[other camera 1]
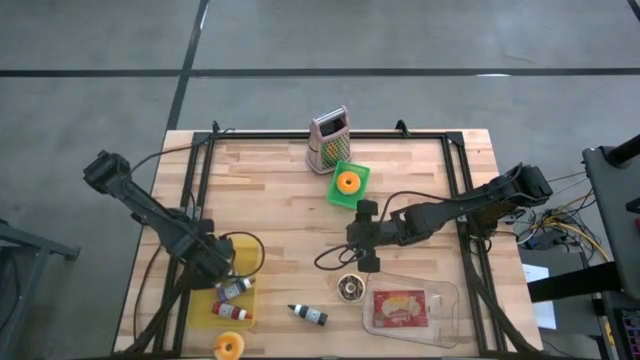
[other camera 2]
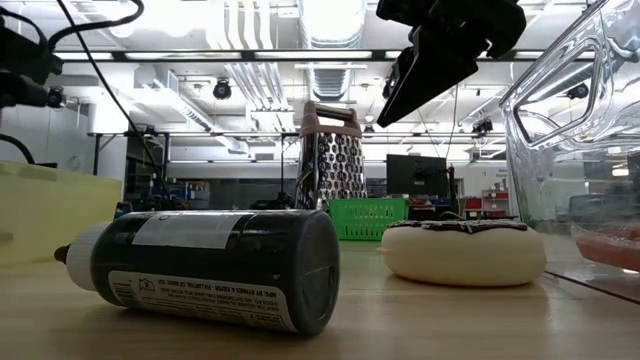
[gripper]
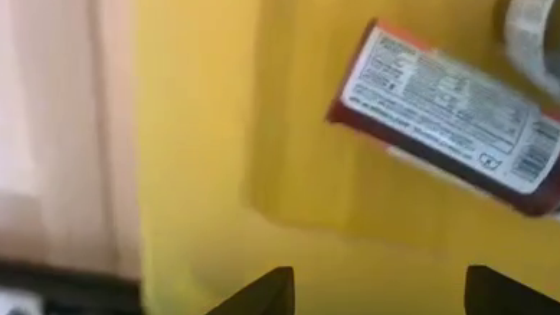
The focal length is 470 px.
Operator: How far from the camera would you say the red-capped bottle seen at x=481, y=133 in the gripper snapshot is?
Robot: Around 12.6 centimetres.
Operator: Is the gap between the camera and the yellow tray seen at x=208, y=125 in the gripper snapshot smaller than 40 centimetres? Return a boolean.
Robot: True
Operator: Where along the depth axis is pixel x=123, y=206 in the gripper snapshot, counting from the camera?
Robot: Pixel x=123, y=206 in the gripper snapshot sits about 20.1 centimetres away.
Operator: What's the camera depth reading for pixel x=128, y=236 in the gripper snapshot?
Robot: About 20.6 centimetres.
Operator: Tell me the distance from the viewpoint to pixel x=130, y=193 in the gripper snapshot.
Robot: It's roughly 19.9 centimetres from the lens.
